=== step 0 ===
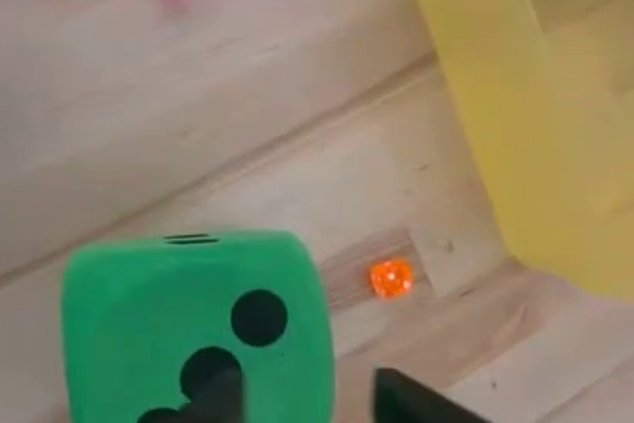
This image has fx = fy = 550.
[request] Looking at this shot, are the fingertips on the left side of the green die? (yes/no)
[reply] no
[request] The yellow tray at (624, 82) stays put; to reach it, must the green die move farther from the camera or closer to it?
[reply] farther
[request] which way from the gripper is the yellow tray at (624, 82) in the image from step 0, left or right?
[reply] right
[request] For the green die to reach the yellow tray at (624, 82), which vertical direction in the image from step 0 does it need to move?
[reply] up
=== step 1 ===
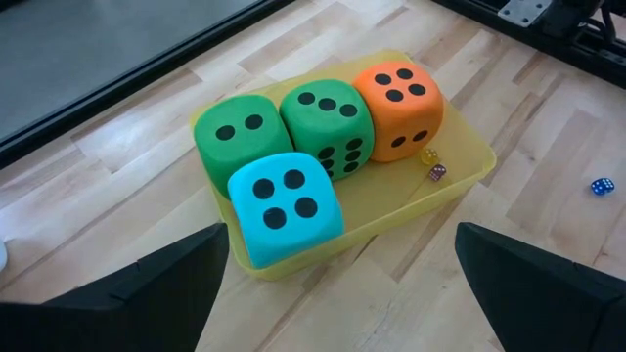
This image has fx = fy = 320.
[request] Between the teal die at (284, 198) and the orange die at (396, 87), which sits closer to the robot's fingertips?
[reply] the teal die
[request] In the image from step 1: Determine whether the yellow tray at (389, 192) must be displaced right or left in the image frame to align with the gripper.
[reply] left
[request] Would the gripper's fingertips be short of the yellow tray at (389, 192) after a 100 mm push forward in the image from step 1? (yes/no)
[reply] yes
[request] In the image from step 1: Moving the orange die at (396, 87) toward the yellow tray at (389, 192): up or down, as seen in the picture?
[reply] down
